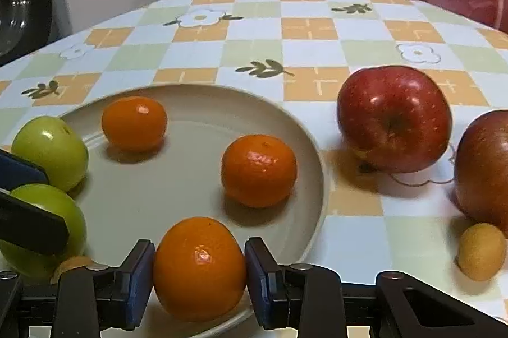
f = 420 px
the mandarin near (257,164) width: 0.04 m
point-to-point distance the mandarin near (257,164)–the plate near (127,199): 0.08 m
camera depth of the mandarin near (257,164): 0.20 m
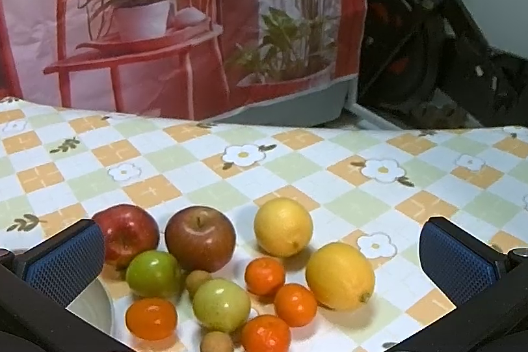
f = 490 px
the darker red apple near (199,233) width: 0.06 m
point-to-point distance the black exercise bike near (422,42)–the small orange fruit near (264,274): 1.19 m
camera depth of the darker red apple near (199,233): 0.42 m
